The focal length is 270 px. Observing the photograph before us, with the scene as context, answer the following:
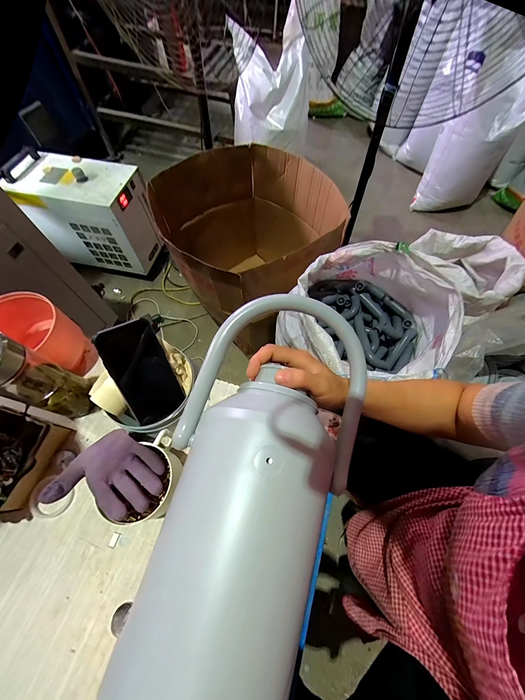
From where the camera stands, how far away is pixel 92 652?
349mm

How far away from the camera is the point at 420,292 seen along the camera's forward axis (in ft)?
2.149

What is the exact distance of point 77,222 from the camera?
129.8 centimetres

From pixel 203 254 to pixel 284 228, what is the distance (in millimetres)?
436

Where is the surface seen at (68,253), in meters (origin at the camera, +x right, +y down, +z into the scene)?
(-0.982, -0.482, 1.478)

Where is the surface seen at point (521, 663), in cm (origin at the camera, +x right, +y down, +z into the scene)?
(20.8, 25.1, 18.2)

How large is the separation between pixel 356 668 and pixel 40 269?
1.628m

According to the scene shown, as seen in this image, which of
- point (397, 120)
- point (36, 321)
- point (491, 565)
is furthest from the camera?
point (397, 120)

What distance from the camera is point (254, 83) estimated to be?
139.8cm

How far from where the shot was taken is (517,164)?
4.931 feet

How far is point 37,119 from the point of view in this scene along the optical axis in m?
1.716

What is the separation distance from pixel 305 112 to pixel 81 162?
45.27 inches

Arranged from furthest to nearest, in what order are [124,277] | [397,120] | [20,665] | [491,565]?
[124,277]
[397,120]
[20,665]
[491,565]

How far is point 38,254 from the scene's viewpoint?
94.7 centimetres

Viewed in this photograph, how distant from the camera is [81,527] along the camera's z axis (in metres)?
0.424

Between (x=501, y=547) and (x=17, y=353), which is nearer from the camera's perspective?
(x=501, y=547)

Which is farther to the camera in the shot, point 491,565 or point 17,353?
point 17,353

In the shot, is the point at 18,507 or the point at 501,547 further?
the point at 18,507

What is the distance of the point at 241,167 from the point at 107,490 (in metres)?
1.262

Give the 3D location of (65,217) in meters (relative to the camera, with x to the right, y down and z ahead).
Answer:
(-0.855, -0.573, 1.281)

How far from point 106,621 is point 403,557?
18.48 inches

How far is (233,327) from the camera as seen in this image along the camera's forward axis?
320mm

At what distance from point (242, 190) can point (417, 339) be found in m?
1.046
